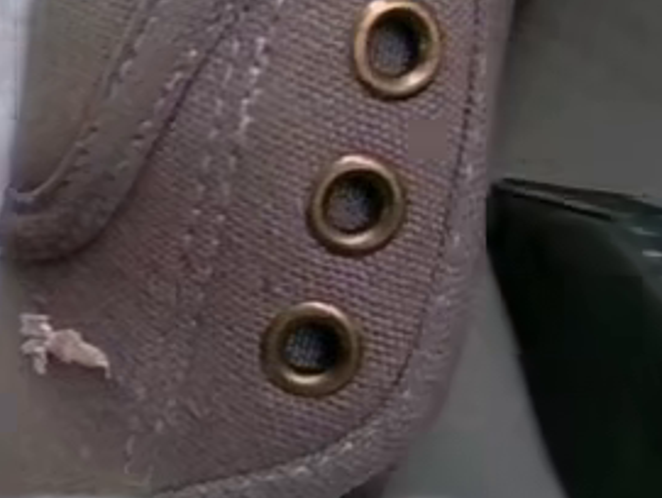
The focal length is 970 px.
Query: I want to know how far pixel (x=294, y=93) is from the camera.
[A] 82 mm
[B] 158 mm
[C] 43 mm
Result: [A]
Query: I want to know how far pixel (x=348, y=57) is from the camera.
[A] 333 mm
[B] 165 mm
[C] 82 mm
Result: [C]
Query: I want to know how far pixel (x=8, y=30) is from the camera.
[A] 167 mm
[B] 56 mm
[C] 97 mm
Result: [C]
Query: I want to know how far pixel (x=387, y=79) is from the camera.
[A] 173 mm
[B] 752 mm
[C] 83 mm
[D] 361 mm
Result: [C]
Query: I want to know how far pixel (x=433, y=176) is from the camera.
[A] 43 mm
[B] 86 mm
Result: [B]
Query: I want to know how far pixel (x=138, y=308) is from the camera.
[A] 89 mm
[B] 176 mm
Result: [A]
